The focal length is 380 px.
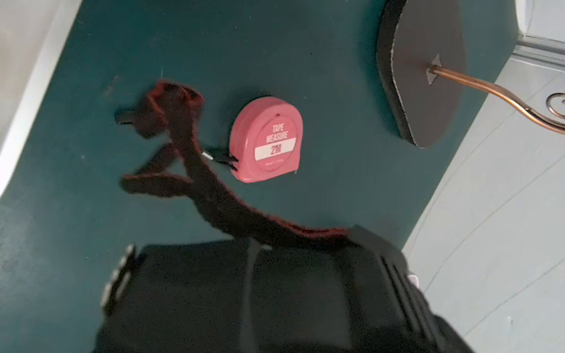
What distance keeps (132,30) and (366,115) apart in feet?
0.790

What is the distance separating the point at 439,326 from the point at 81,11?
0.192 meters

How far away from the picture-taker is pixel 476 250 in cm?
58.5

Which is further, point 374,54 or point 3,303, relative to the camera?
point 374,54

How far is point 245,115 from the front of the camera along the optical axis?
26.3 cm

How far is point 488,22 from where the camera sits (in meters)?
0.475

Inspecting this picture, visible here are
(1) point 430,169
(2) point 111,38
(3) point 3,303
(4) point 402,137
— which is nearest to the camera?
(2) point 111,38

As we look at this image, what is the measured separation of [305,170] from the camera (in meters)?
0.341

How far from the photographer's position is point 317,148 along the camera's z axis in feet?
1.121

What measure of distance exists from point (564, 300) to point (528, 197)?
13.3cm

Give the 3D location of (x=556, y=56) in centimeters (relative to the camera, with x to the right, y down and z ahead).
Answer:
(43.2, -17.9, 57.4)

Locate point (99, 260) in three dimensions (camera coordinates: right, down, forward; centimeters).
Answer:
(-11.3, 4.7, 24.3)

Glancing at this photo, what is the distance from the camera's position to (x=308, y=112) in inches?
12.33

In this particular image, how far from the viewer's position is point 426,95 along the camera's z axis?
1.320 ft

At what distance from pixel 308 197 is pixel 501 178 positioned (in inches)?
15.41

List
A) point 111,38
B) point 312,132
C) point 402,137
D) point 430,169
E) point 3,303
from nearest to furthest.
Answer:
point 111,38 → point 3,303 → point 312,132 → point 402,137 → point 430,169

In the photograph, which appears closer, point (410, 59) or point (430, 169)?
point (410, 59)

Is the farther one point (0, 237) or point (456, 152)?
point (456, 152)

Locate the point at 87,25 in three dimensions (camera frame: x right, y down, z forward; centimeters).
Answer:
(-9.7, -7.1, 18.1)

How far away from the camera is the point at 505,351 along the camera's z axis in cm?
54.8

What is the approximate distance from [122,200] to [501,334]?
545 millimetres

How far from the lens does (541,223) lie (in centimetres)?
56.0

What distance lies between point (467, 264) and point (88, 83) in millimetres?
571
